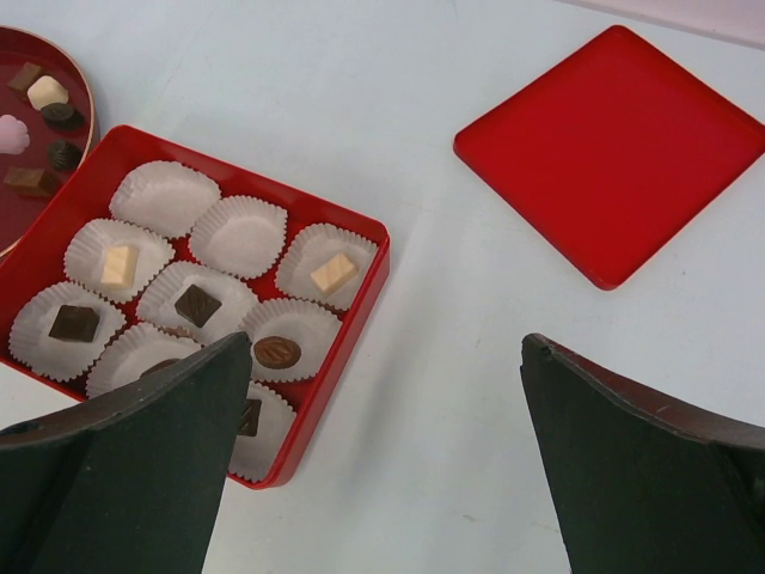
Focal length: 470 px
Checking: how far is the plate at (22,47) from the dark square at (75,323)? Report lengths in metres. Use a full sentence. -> The dark square at (75,323) lies at a distance from the plate at (22,47) of about 0.327 m.
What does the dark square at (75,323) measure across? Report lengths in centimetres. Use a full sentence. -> A grasp on the dark square at (75,323) requires a jaw opening of about 3.3 cm.
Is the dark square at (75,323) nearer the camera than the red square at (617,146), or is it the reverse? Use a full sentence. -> In this photo, of the dark square at (75,323) and the red square at (617,146), the one closer to the camera is the dark square.
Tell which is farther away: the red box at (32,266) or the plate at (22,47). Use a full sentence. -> Of the two, the red box at (32,266) and the plate at (22,47), the farther is the plate.
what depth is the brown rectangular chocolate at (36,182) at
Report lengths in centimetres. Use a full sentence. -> Along the camera's viewing axis, the brown rectangular chocolate at (36,182) is 40.5 cm out.
